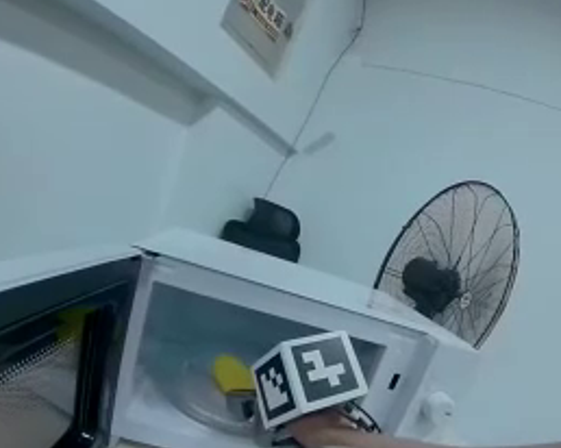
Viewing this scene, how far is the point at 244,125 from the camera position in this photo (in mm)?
1520

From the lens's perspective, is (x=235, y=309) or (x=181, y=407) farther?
(x=235, y=309)

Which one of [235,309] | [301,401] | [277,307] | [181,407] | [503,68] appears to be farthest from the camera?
[503,68]

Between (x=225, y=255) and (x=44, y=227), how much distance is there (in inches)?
33.62

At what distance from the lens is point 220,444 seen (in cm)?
34.7

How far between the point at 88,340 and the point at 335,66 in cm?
203.7

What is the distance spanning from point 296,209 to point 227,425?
5.074 ft

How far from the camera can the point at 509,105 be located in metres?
1.460

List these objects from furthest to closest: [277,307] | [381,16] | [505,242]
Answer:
[381,16], [505,242], [277,307]

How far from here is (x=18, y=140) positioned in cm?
82.1

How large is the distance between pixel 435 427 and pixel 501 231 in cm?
93.0

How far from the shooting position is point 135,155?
1191 mm

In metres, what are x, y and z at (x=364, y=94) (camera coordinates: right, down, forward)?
(0.464, -0.744, 1.826)

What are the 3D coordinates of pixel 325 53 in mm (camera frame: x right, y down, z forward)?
(243, -976, 1815)

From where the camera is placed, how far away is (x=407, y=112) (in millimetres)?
1698

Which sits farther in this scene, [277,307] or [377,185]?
[377,185]

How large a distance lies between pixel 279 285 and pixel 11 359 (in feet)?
0.845

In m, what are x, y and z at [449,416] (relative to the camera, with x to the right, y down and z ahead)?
(0.209, 0.229, 0.327)

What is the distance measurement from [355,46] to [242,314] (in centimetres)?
188.4

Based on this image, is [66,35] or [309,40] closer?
[66,35]

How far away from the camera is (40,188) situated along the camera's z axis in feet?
2.995

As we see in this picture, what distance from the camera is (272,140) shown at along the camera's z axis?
1726 millimetres

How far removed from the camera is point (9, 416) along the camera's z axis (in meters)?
0.155
